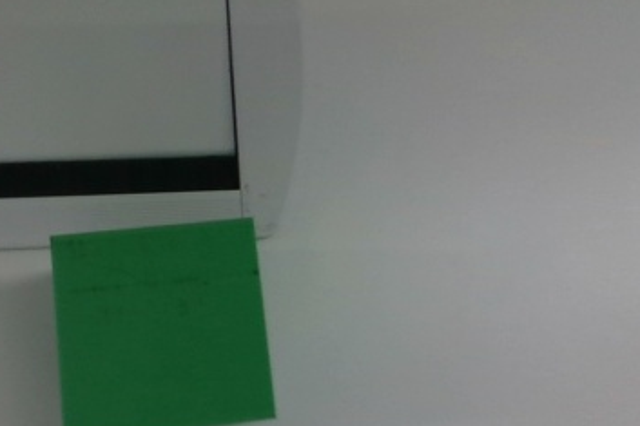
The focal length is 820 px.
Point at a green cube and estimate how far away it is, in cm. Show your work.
Location: (160, 332)
Opposite edges: (57, 341), (263, 320)
Size in pixels = sqrt((263 - 57)**2 + (341 - 320)**2) = 207 px
Real size ~ 5.1 cm
Depth = focal length * real size / size in pixels = 820 * 5.1 / 207 = 20.2 cm
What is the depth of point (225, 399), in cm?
20.4
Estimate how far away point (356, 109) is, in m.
0.259
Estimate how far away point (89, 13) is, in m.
0.256
